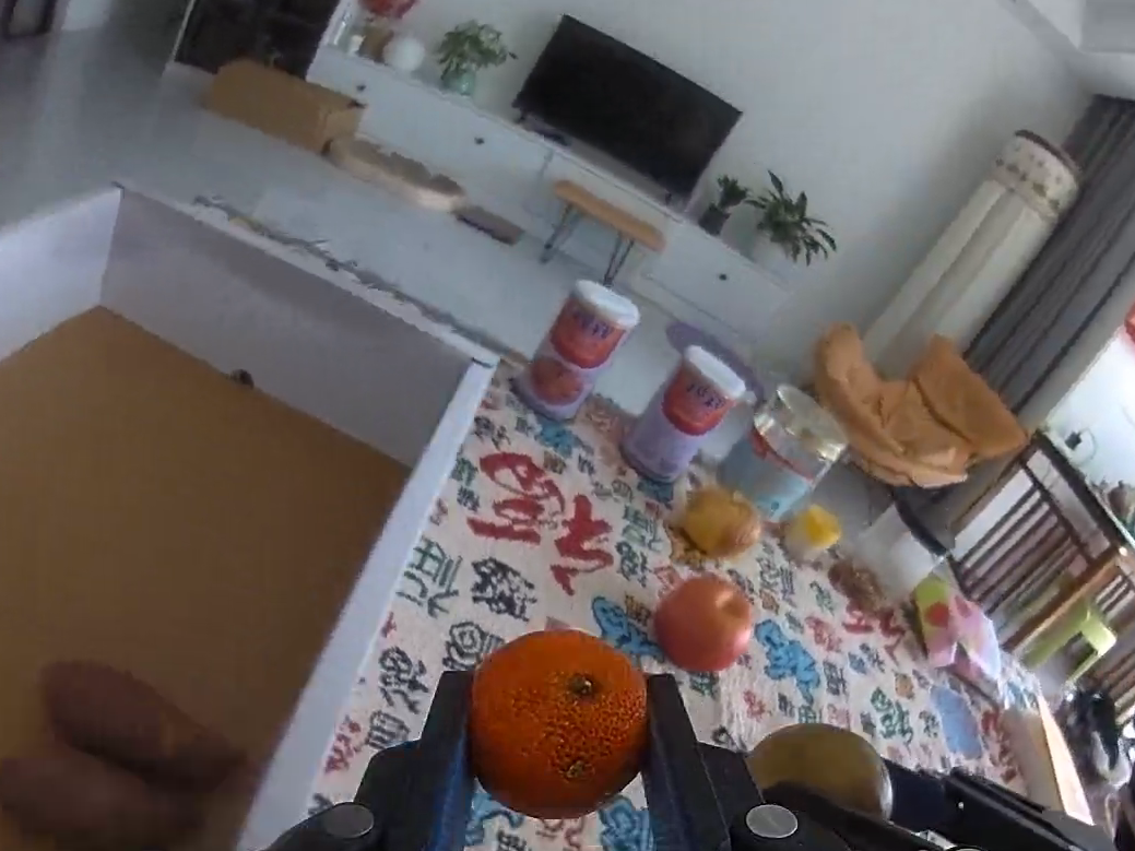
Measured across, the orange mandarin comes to 0.029 m.
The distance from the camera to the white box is 0.361 m.
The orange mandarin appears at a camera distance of 0.101 m.
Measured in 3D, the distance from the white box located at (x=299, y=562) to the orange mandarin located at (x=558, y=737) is 0.298 m.
